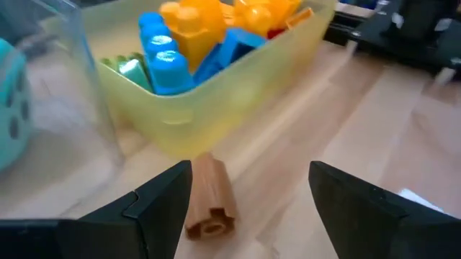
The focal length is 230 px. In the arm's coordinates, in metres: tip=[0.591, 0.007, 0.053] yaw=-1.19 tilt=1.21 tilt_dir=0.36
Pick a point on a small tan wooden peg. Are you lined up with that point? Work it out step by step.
Small tan wooden peg: pixel (210, 198)
Going straight down, the gripper lands at: (245, 227)
Gap right in the image: about -0.021 m
Gap up in the image: about 0.002 m
Image right, in the arm's axes = (cos(yaw), sin(yaw)) = (cos(-1.19), sin(-1.19)) = (0.372, -0.928)
Image up, in the arm's axes = (-sin(yaw), cos(yaw)) = (0.928, 0.372)
Move = gap right * image right + gap up * image up = -0.021 * (0.372, -0.928) + 0.002 * (0.928, 0.372) = (-0.006, 0.020) m
Target = tip + move = (0.591, 0.007) + (-0.006, 0.020) = (0.585, 0.027) m
Length of the move = sqrt((-0.006)^2 + 0.020^2) = 0.021 m
Lined up (within 0.02 m)? 0.021 >= 0.02, so no
